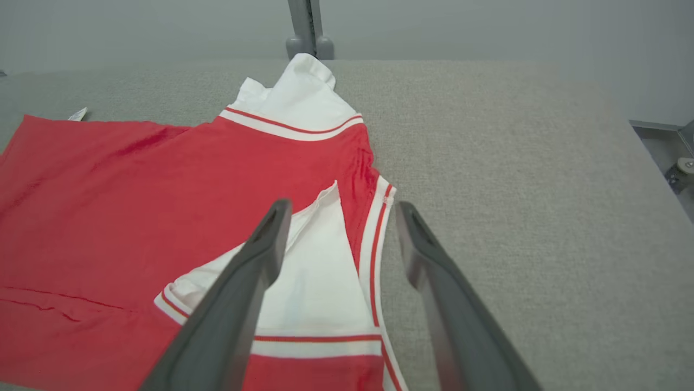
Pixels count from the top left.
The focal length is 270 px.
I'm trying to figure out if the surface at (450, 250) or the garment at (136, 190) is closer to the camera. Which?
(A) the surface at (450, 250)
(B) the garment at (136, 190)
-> A
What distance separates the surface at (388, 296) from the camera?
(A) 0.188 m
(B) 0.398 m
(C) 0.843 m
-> A
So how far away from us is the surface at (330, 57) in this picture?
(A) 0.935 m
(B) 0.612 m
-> B
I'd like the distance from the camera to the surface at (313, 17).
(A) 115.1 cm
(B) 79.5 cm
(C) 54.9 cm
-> C
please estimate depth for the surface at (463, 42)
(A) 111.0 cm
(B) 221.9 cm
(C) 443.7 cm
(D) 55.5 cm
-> D
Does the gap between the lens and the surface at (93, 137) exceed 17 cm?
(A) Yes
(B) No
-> A
